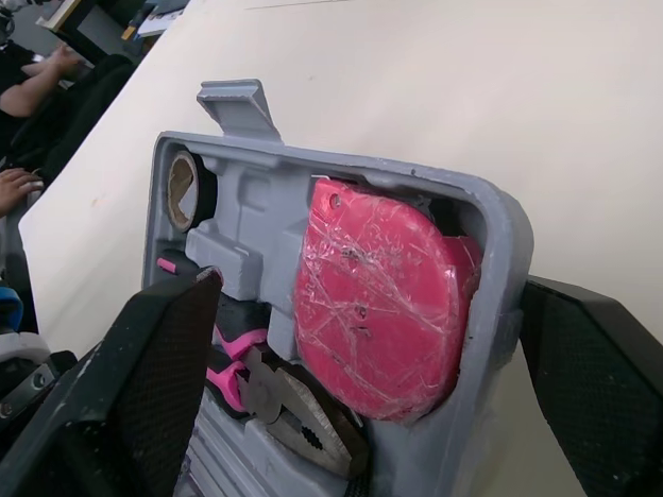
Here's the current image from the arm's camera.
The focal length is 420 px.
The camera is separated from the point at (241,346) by 0.148 meters.
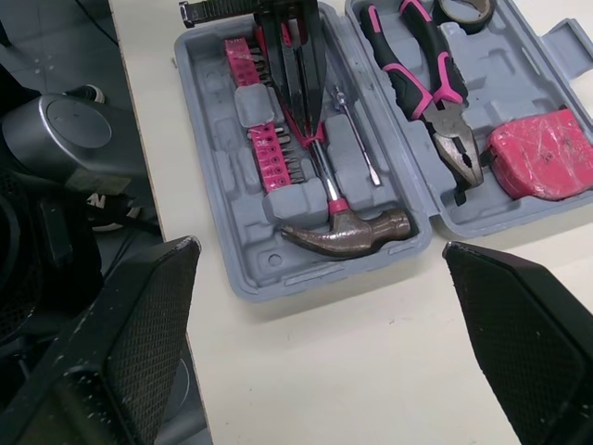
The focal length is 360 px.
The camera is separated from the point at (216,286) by 0.220 meters.
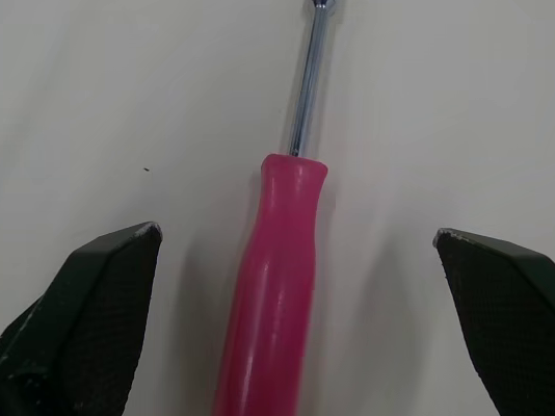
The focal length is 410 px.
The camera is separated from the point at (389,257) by 0.126 meters.
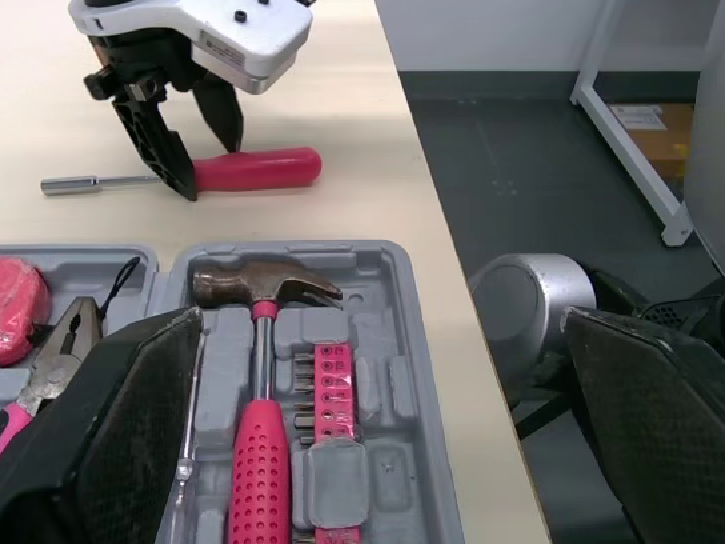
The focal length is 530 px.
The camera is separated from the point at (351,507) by 0.186 meters.
